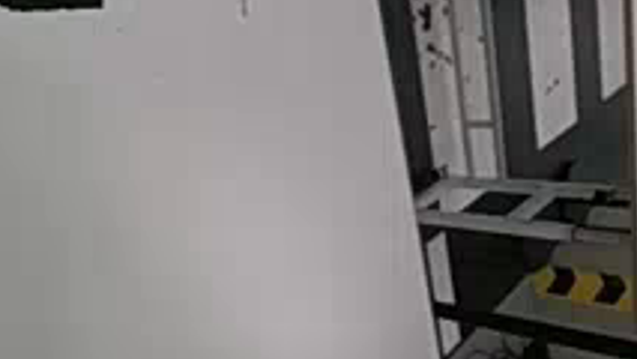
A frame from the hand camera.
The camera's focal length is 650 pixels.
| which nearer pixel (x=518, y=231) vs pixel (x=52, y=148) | Pixel (x=52, y=148). |
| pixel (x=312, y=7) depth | 47.0 cm. |
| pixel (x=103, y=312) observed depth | 36.4 cm. |
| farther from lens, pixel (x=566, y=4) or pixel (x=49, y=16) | Pixel (x=566, y=4). |
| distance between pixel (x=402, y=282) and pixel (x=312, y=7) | 25.2 cm. |
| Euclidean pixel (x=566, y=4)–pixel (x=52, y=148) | 261.5 cm. |
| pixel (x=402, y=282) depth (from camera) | 57.5 cm. |
